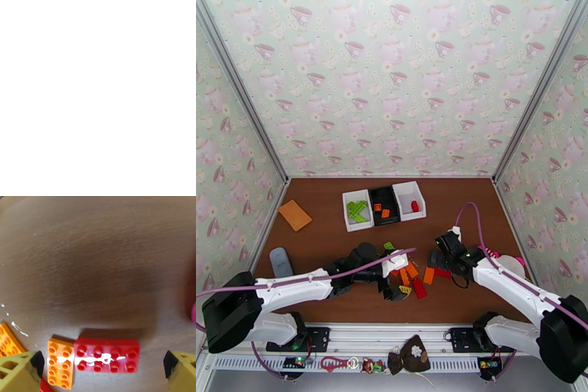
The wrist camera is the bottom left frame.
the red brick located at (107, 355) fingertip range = 3.7 cm
